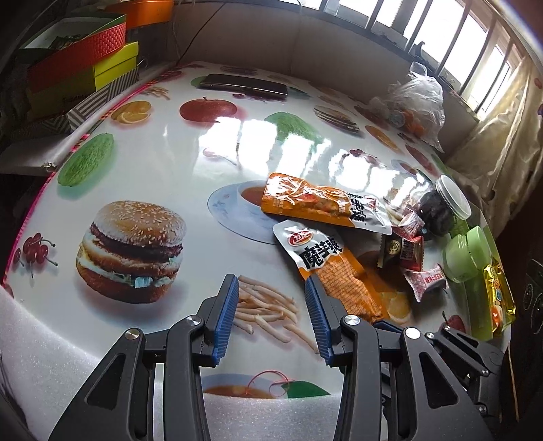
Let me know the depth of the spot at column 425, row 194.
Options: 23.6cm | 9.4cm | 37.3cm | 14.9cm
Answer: 23.6cm
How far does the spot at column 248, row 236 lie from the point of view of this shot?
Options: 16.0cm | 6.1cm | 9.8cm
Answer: 16.0cm
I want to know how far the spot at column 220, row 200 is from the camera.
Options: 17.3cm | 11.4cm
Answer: 17.3cm
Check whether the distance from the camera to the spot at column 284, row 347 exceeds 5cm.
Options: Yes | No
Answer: Yes
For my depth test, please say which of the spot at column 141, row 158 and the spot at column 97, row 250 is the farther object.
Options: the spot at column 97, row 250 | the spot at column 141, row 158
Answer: the spot at column 141, row 158
